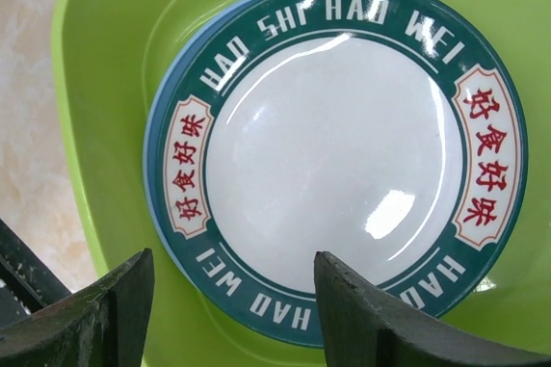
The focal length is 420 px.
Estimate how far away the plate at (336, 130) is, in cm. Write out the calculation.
Physical size ≈ 20.5 cm
Opposite edges: (149, 206), (521, 110)
Apparent size = √((521 − 149)² + (206 − 110)²) = 384 px
Distance from the camera = focal length × physical size ÷ apparent size = 420 × 20.5 ÷ 384 = 22.4 cm
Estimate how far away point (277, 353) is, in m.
0.251
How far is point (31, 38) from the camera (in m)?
0.333
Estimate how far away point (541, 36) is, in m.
0.224
